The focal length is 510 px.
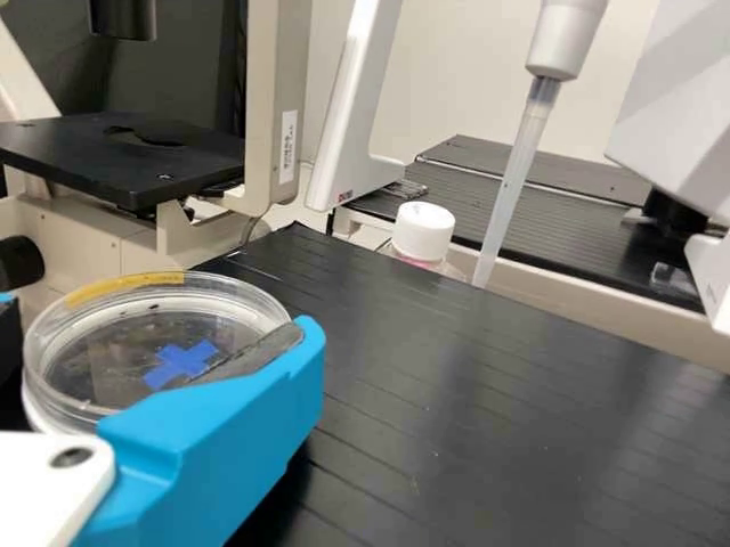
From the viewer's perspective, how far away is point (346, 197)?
40.5cm

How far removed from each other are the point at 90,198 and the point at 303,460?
1.099 ft

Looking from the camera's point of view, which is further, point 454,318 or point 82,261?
point 82,261

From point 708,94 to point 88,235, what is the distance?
464 mm

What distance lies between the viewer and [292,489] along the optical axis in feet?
0.517

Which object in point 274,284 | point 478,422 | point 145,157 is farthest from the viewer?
point 145,157

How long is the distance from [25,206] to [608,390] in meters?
0.423

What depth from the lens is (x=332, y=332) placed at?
0.787ft

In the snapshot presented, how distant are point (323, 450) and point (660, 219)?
0.429m

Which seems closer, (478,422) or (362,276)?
(478,422)

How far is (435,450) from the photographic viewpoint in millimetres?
181

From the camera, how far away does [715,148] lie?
347mm

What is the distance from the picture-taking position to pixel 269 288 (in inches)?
10.60

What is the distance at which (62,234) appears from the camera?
394mm

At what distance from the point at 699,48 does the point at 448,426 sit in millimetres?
384

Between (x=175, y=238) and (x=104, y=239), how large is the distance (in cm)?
5.7

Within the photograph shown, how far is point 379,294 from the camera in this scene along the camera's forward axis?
0.281 metres

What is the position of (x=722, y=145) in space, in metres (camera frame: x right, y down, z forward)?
(0.235, -0.084, 0.339)

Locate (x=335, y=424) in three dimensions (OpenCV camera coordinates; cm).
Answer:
(-1.0, 5.5, 18.5)

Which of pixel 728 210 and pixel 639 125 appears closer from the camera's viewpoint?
pixel 728 210

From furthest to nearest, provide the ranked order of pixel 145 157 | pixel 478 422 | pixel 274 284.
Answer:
pixel 145 157 > pixel 274 284 > pixel 478 422

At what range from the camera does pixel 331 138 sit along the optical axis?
14.57 inches

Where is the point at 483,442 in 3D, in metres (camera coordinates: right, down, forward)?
(0.043, 0.062, 0.188)
